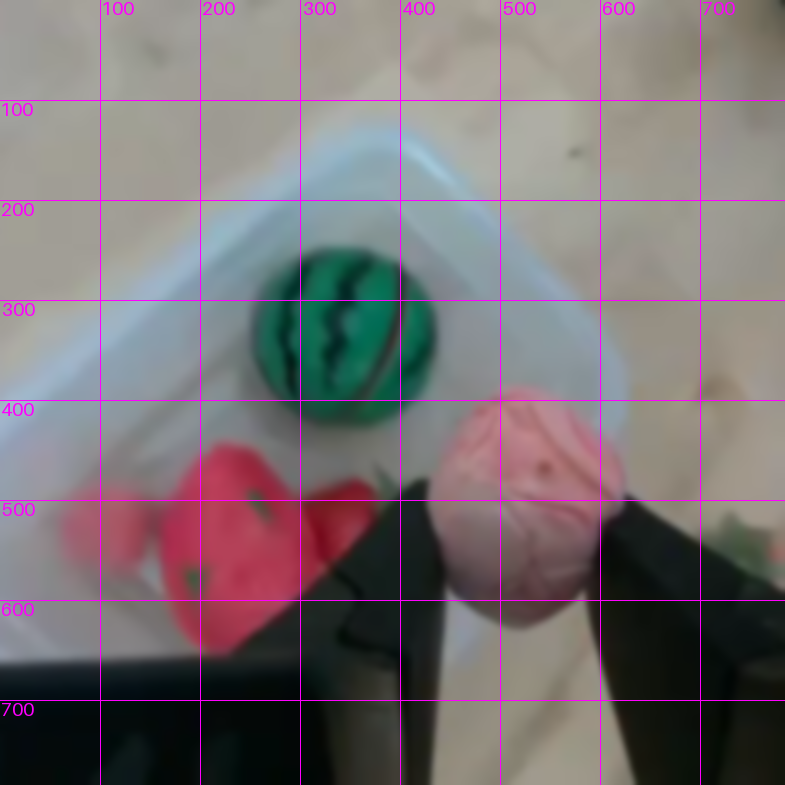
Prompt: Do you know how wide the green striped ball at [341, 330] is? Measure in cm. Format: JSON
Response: {"result_cm": 5.8}

